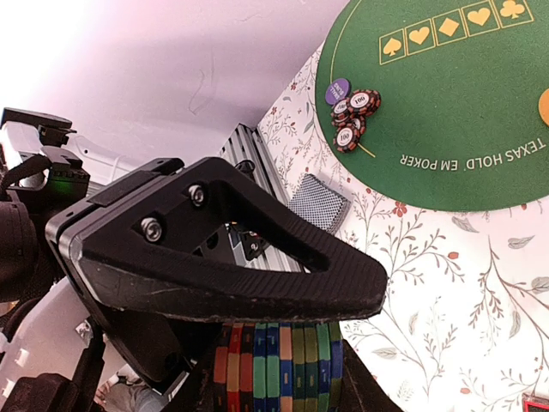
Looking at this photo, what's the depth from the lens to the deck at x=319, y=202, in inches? 14.7 in
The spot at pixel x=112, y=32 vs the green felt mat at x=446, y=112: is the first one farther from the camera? yes
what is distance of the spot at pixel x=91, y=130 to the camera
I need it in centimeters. 55.4 cm
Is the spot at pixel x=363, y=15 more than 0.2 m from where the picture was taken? yes
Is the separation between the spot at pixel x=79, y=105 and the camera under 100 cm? yes
